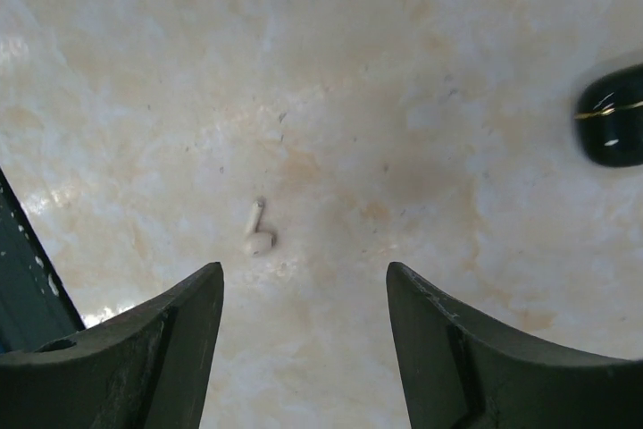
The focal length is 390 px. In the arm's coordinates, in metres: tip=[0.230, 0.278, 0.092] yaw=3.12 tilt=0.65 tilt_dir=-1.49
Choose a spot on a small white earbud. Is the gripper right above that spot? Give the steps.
Small white earbud: pixel (258, 240)
Where the gripper would land: (318, 224)
Gap right in the picture ≈ -0.035 m
Gap up in the picture ≈ -0.011 m
Picture right, in the arm's axes = (cos(yaw), sin(yaw)) = (cos(3.12), sin(3.12)) = (-1.000, 0.022)
Picture up, in the arm's axes = (-sin(yaw), cos(yaw)) = (-0.022, -1.000)
Move = gap right × picture right + gap up × picture up = -0.035 × (-1.000, 0.022) + (-0.011) × (-0.022, -1.000) = (0.035, 0.010) m
Target = tip + move = (0.230, 0.278) + (0.035, 0.010) = (0.265, 0.288) m
Distance to move = √(0.035² + 0.010²) = 0.036 m
Lined up (within 0.02 m)? 0.036 ≥ 0.02, so no
